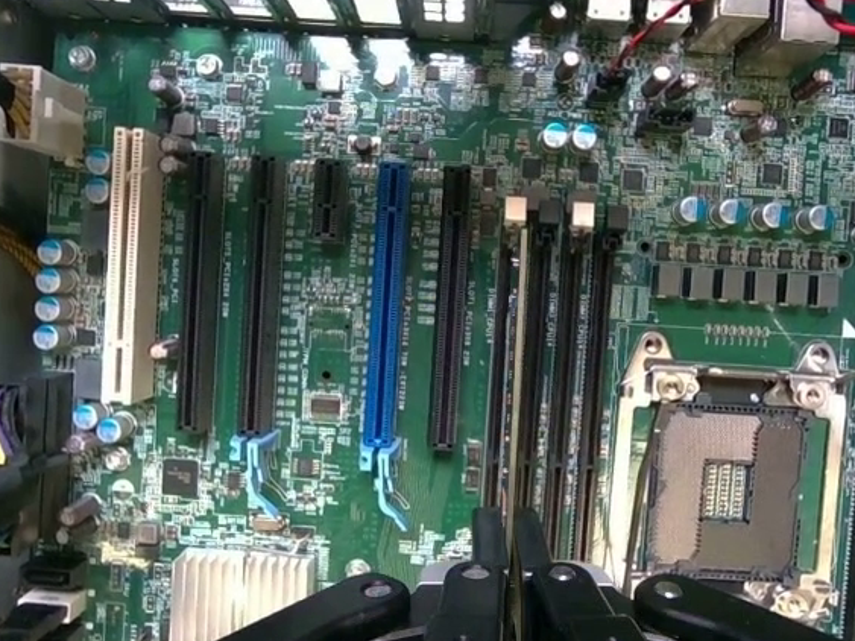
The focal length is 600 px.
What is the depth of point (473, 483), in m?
0.200
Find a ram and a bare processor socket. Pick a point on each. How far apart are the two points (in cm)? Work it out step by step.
Ram: at (517, 372), depth ≈ 19.6 cm
Bare processor socket: at (731, 479), depth ≈ 19.9 cm
Difference in the image plane ≈ 8.1 cm
Depth difference = 19.9 − 19.6 = 0.3 cm
Straight-line distance = √(difference in the image plane² + depth difference²) = √(8.1² + 0.3²) = 8.1 cm
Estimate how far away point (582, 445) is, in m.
0.198
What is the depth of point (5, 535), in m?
0.172
